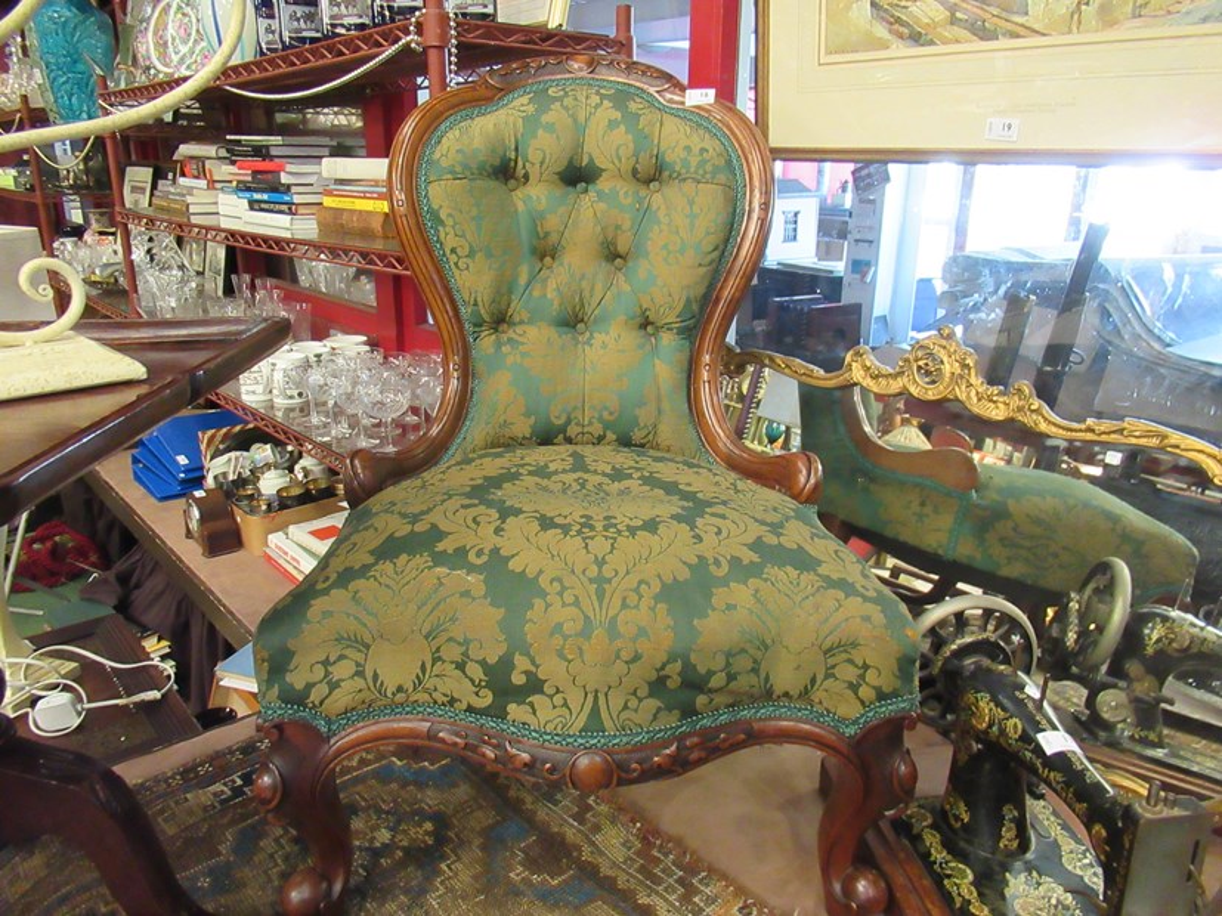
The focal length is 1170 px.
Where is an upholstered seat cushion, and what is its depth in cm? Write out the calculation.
Pixel: (584, 605)
Endpoints: (278, 605), (903, 609)
Size in pixels = sqrt((903 - 278)^2 + (609 - 605)^2) = 625 px
True size ≈ 60.6 cm
Depth = focal length * true size / size in pixels = 1170 * 60.6 / 625 = 113.4 cm
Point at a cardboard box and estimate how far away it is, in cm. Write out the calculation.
Pixel: (281, 522)
Endpoints: (243, 534), (343, 500)
Size in pixels = sqrt((343 - 243)^2 + (534 - 500)^2) = 106 px
True size ≈ 19.2 cm
Depth = focal length * true size / size in pixels = 1170 * 19.2 / 106 = 211.9 cm
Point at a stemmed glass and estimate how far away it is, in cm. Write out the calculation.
Pixel: (350, 399)
Endpoints: (352, 355), (353, 448)
Size in pixels = sqrt((353 - 352)^2 + (448 - 355)^2) = 93 px
True size ≈ 15.2 cm
Depth = focal length * true size / size in pixels = 1170 * 15.2 / 93 = 191.2 cm
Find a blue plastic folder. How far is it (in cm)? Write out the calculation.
Pixel: (185, 442)
Endpoints: (160, 463), (231, 411)
Size in pixels = sqrt((231 - 160)^2 + (463 - 411)^2) = 88 px
True size ≈ 17.8 cm
Depth = focal length * true size / size in pixels = 1170 * 17.8 / 88 = 236.7 cm
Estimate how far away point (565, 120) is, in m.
1.439
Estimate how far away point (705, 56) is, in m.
1.695
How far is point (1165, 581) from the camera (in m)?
1.368
